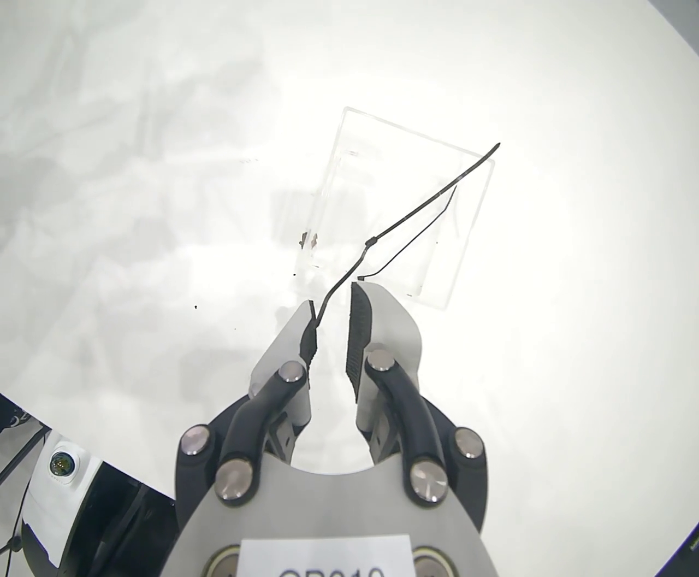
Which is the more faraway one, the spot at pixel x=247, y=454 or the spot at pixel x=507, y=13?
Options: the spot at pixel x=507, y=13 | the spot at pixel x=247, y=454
the spot at pixel x=507, y=13
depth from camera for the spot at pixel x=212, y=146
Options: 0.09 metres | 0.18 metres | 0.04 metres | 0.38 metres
0.18 metres
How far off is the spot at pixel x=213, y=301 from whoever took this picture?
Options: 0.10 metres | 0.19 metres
0.19 metres
